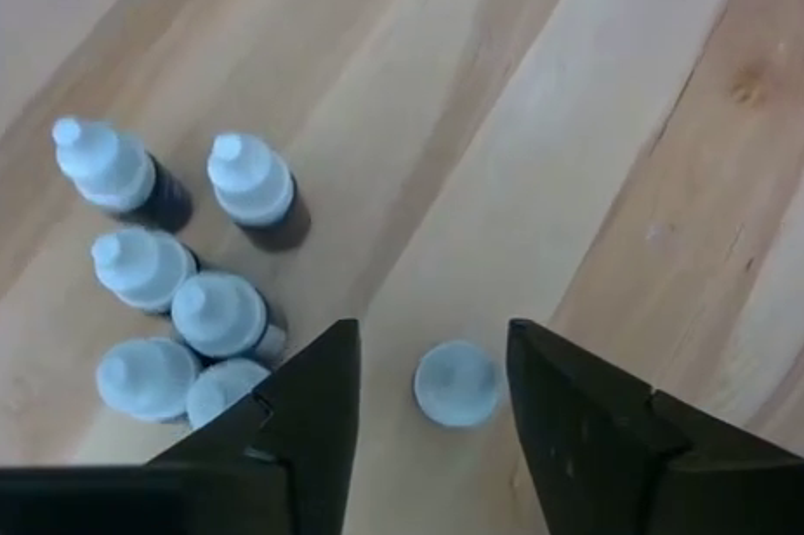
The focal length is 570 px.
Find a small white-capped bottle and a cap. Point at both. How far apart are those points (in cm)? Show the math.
Small white-capped bottle: pixel (122, 179), depth ≈ 13.1 cm
Cap: pixel (148, 367), depth ≈ 11.1 cm
Offset in the image plane ≈ 4.2 cm
Depth offset = 13.1 - 11.1 = 2.0 cm
Distance = sqrt(offset in the image plane^2 + depth offset^2) = sqrt(4.2^2 + 2.0^2) = 4.7 cm
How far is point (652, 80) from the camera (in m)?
0.171
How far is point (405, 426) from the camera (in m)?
0.146
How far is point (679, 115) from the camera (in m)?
0.168
